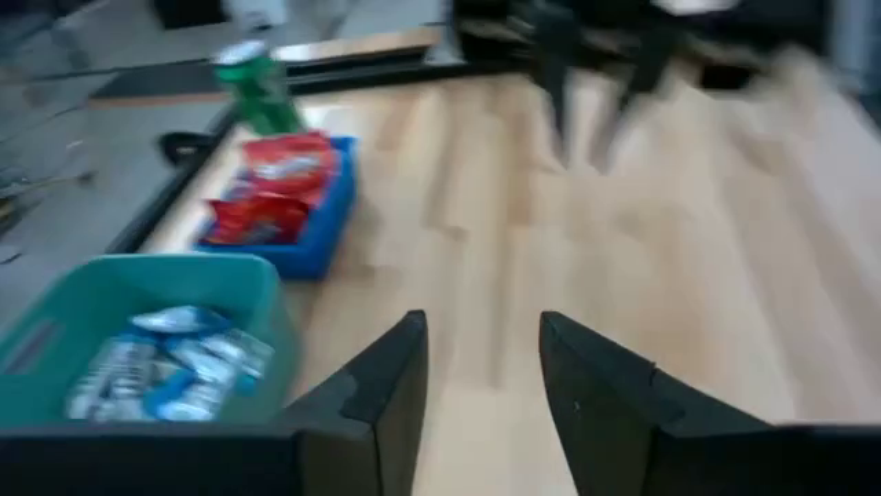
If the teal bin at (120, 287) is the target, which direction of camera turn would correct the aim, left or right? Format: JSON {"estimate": "left"}
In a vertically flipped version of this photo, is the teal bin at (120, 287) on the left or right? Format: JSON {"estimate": "left"}
